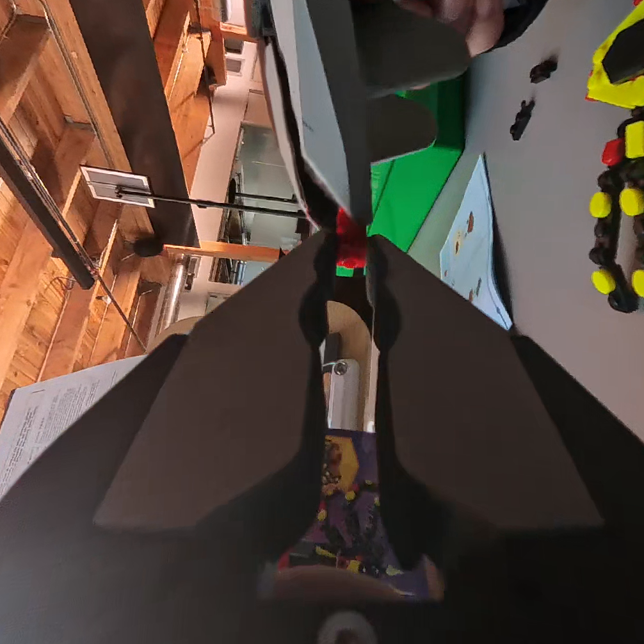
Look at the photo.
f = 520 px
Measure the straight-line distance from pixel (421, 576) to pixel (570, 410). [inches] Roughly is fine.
10 inches.
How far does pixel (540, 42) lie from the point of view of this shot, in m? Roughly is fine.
0.25 meters.
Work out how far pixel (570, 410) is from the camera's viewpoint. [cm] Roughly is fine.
8 centimeters.
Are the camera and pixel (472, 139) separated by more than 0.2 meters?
Yes.
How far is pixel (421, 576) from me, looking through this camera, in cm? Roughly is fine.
30 centimeters.
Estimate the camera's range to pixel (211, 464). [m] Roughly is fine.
0.07 meters.
